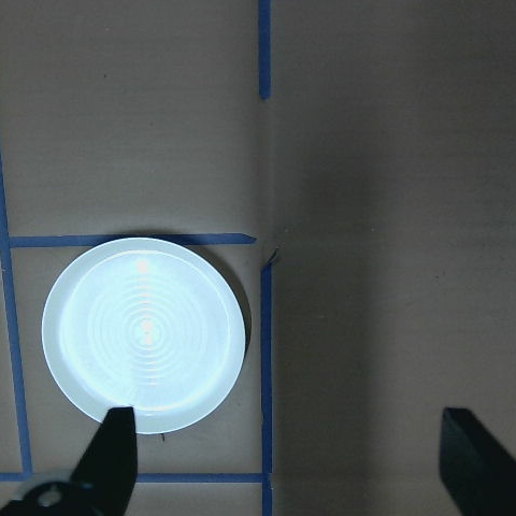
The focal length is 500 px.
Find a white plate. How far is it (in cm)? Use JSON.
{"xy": [143, 328], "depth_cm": 45.3}
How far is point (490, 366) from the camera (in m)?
0.45
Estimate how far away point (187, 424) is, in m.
0.46
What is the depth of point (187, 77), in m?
0.42
